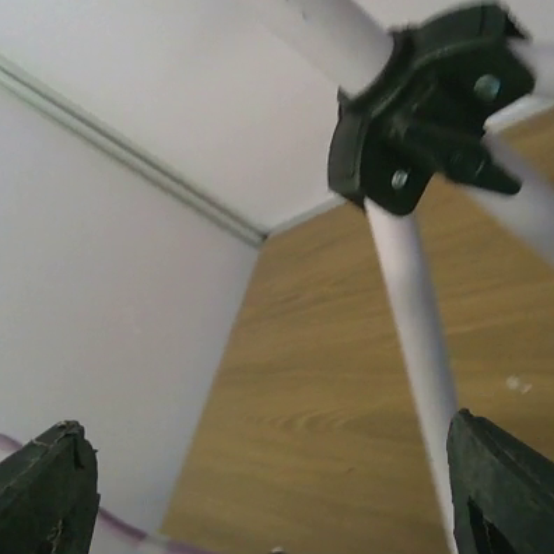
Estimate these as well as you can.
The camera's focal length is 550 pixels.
Does the hand have to go higher or lower in its camera image to point at the black plastic bracket at pixel (413, 128)?

up

How much does the wrist need to advance for the fingertips to be even with the black plastic bracket at pixel (413, 128)?

~61 mm

